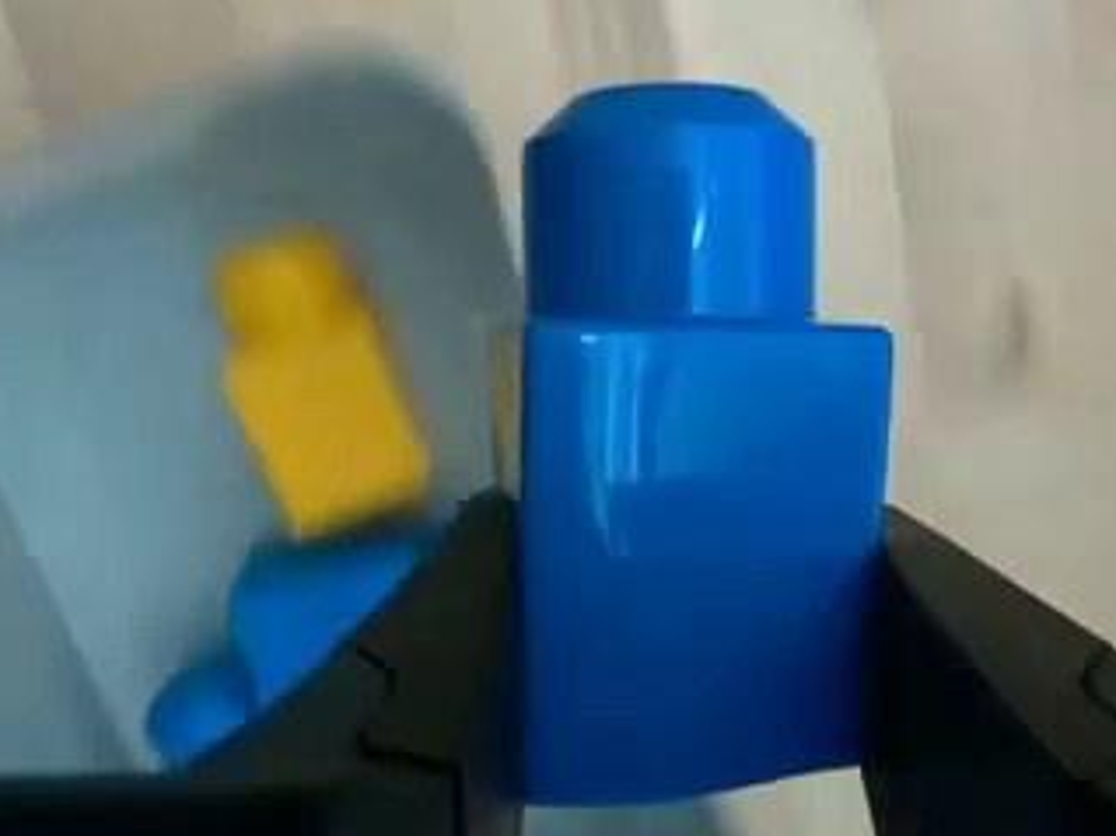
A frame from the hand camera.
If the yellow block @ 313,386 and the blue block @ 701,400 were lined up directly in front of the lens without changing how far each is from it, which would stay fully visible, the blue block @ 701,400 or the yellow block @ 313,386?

the blue block

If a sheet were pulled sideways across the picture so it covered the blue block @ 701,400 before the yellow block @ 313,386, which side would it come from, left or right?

right

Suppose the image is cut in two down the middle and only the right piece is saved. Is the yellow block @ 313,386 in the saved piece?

no

